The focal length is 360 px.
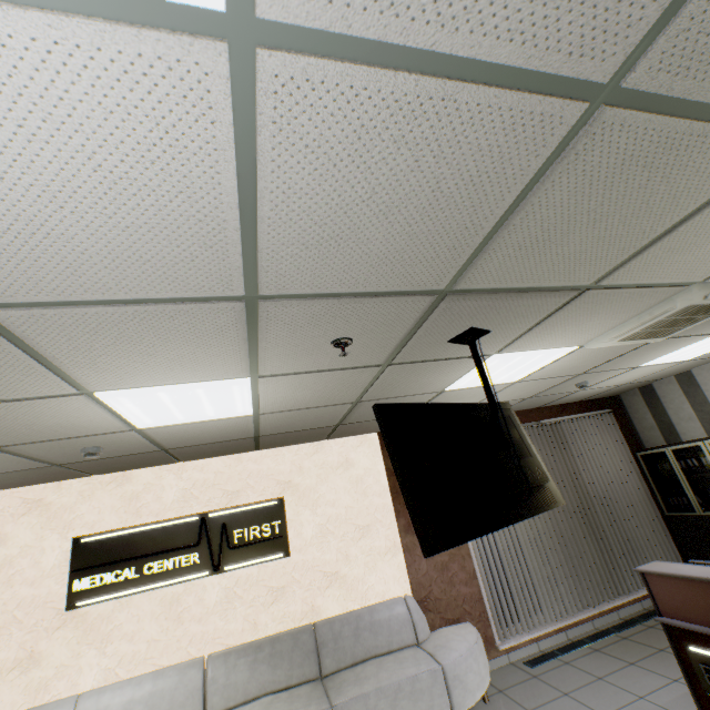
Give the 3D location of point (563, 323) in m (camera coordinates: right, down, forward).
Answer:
(1.58, -0.24, 2.69)

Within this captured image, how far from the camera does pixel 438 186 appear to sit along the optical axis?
121cm

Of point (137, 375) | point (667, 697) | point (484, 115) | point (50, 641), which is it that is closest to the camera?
point (484, 115)

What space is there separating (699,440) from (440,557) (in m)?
4.33

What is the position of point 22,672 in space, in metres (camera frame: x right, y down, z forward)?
(-3.46, 3.31, 3.70)

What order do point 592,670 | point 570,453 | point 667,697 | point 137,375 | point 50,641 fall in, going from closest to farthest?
point 137,375 < point 667,697 < point 50,641 < point 592,670 < point 570,453

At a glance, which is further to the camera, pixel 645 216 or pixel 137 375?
pixel 137 375

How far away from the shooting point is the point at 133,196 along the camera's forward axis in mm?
1027

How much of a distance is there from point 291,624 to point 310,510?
1.29 meters

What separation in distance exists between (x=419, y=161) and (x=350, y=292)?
719mm

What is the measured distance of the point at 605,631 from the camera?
502cm

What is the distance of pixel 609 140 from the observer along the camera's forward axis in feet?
3.85

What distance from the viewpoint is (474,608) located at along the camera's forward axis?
4.95 metres

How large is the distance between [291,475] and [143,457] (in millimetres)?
1903

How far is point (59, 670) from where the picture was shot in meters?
3.76

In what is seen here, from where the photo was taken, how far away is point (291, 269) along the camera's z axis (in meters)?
1.47

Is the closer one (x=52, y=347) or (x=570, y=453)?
(x=52, y=347)

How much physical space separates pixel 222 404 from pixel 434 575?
4.07 m

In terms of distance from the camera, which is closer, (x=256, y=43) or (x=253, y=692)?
(x=256, y=43)

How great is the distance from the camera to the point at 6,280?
122cm

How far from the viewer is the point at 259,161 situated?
1001 millimetres

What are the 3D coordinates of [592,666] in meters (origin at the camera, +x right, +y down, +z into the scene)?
(2.88, 3.77, 4.30)

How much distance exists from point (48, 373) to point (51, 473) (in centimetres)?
297
